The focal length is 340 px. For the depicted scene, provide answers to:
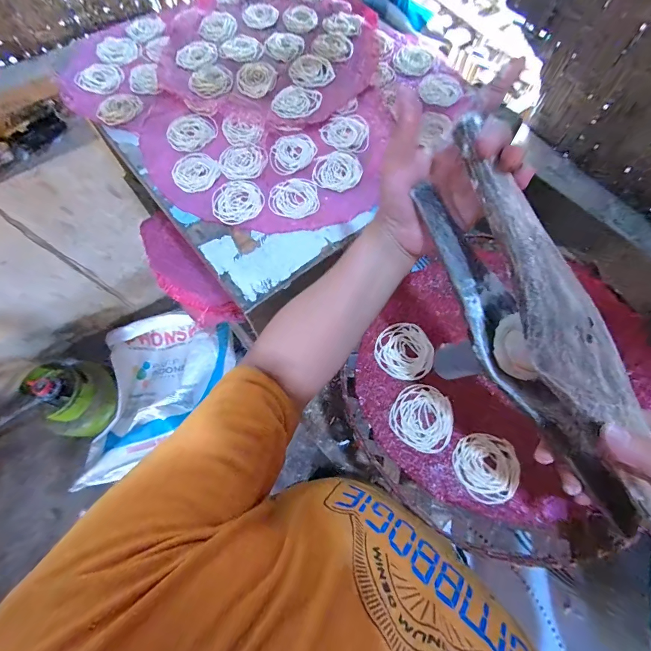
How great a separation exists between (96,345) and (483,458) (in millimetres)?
1464

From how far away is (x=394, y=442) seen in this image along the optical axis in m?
0.385

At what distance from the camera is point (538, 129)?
0.703 meters

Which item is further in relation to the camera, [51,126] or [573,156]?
[51,126]

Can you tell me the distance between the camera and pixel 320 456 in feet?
1.863

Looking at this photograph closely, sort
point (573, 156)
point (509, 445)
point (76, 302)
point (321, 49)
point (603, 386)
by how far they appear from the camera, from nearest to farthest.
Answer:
1. point (603, 386)
2. point (509, 445)
3. point (321, 49)
4. point (573, 156)
5. point (76, 302)

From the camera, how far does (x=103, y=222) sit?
99.1 centimetres

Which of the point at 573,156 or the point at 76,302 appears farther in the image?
the point at 76,302

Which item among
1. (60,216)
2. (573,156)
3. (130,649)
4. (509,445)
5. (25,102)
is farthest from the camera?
(60,216)

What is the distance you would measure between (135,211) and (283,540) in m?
1.078

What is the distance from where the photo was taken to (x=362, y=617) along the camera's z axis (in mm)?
217

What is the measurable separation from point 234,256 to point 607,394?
1.292 ft

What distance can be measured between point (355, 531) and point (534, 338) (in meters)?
0.194

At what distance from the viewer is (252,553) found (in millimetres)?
202

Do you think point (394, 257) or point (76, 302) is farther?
point (76, 302)

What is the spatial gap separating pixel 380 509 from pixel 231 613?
0.170 m

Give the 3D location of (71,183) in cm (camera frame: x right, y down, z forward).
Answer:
(-64.1, -35.8, 85.5)

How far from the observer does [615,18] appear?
0.530 m

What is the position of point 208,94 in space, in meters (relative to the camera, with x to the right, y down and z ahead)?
(-0.185, -0.366, 0.536)

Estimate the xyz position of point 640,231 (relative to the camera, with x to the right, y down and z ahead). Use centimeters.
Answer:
(57.7, -17.2, 62.1)

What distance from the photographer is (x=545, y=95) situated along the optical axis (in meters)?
0.668

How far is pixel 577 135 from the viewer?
652mm

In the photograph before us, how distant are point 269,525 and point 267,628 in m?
0.057
